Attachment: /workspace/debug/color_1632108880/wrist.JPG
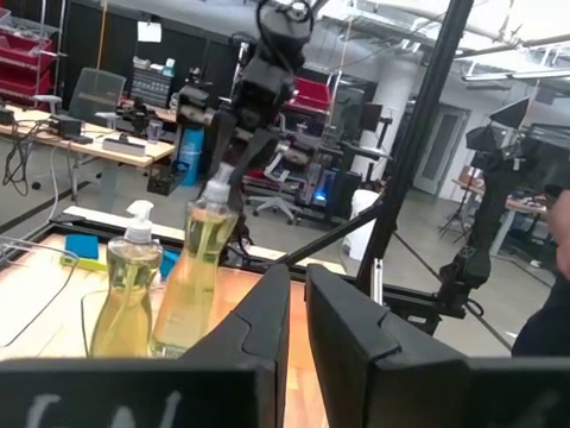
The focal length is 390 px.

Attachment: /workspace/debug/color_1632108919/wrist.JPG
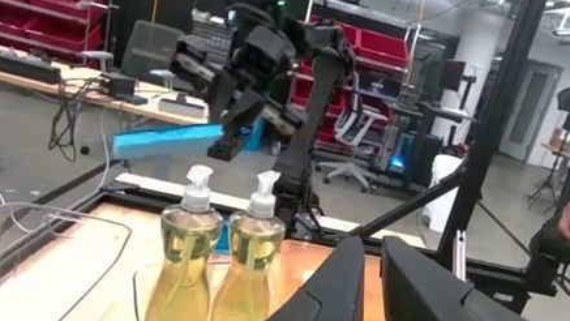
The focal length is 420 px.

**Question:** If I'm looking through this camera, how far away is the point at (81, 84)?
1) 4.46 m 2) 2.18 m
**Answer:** 2)

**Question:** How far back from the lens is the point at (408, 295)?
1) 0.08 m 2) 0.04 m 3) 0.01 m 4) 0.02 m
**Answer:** 1)

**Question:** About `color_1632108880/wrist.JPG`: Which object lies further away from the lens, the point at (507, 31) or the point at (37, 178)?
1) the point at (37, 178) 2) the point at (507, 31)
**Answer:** 2)

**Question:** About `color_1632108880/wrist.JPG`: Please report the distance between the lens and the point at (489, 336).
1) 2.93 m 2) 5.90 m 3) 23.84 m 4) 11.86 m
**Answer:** 1)

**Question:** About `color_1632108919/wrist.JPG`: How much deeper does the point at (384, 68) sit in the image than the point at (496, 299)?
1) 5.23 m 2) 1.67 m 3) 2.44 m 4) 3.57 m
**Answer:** 4)

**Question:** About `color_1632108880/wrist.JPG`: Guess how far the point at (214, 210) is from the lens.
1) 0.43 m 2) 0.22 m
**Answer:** 1)

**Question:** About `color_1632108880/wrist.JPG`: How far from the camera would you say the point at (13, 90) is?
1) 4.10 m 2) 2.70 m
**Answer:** 1)

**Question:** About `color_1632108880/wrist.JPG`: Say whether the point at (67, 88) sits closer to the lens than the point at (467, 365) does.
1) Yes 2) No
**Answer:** 2)

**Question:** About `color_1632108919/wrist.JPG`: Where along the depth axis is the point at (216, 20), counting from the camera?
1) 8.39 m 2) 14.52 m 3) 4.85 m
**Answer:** 3)

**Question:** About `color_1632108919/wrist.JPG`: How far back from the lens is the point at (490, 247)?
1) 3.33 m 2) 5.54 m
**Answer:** 1)

